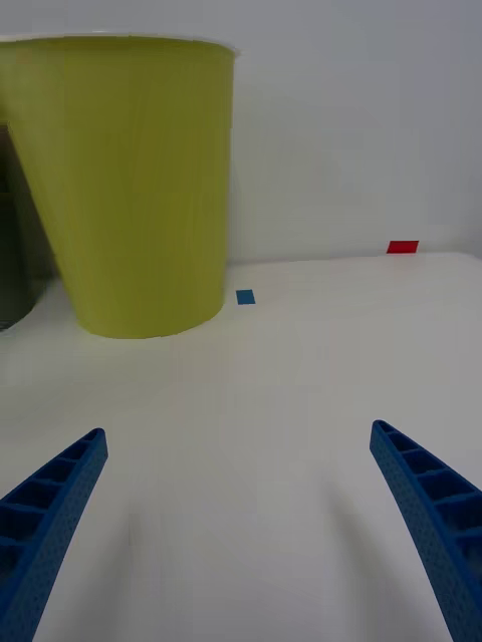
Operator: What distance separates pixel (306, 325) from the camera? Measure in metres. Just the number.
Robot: 0.379
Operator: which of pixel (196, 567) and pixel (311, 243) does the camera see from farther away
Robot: pixel (311, 243)
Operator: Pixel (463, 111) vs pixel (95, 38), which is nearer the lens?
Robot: pixel (95, 38)
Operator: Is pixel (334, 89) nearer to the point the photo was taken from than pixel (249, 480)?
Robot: no
